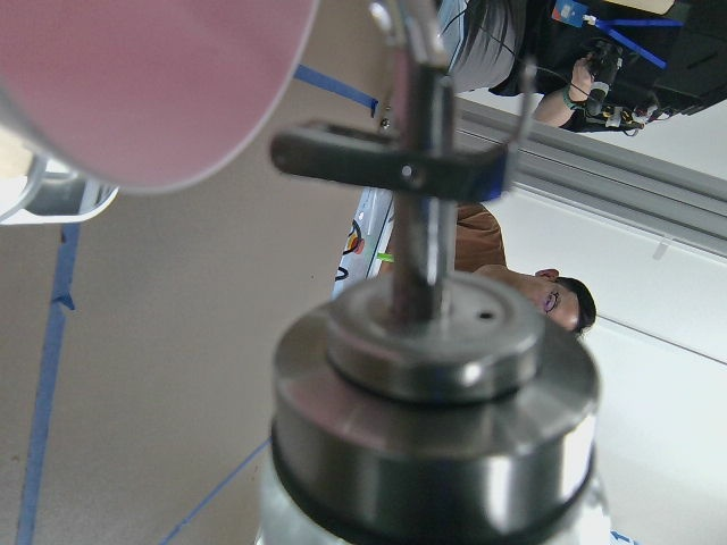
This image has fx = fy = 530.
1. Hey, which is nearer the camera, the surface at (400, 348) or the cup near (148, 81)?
I'd say the cup near (148, 81).
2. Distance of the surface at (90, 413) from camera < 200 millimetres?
Nope.
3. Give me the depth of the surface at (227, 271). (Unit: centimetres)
Looks like 37.1 centimetres.
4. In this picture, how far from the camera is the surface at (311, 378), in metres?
Looks like 0.134 metres.
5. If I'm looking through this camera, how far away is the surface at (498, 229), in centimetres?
161.6 centimetres.
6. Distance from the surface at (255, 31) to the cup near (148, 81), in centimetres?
About 2.3 centimetres, straight-line.
